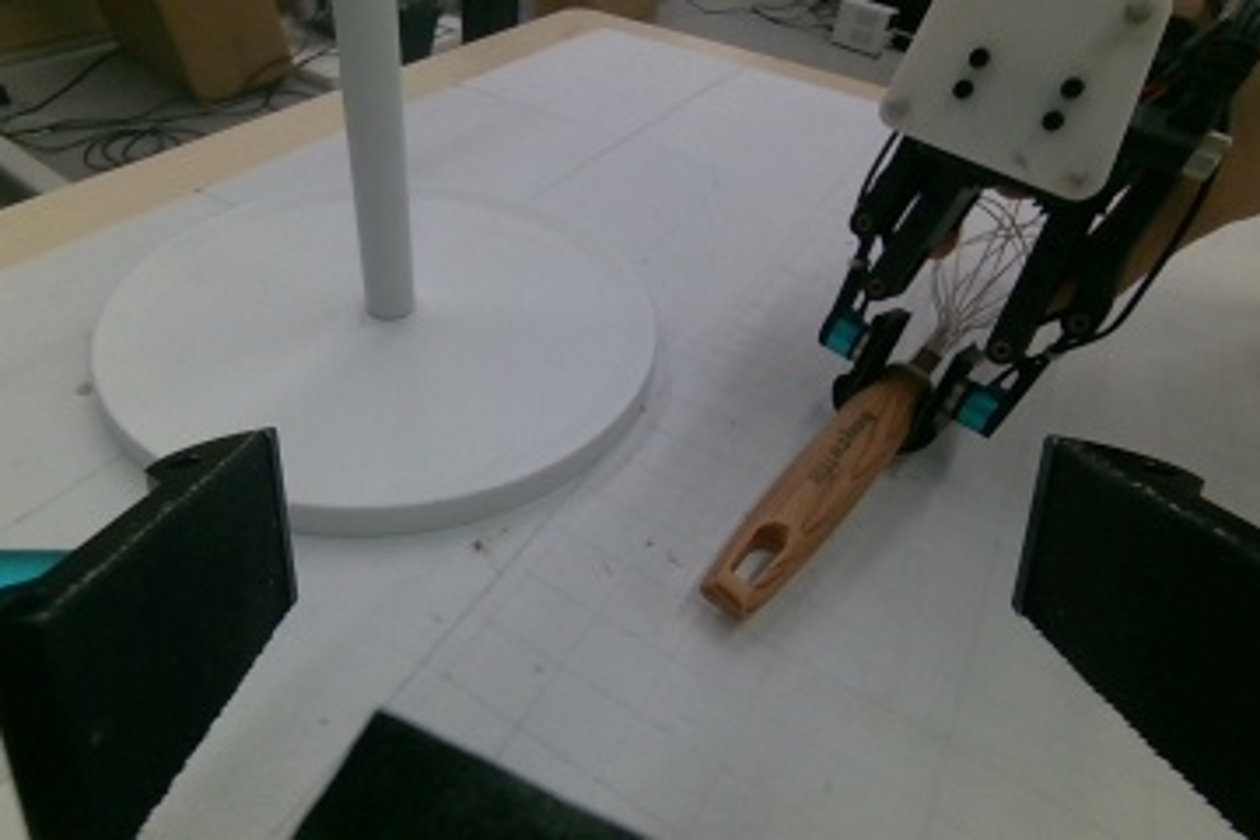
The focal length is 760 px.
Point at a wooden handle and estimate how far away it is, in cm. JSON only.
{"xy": [810, 498], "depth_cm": 23.1}
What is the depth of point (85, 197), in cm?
36.5
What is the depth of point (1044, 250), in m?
0.223
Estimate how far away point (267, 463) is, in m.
0.091
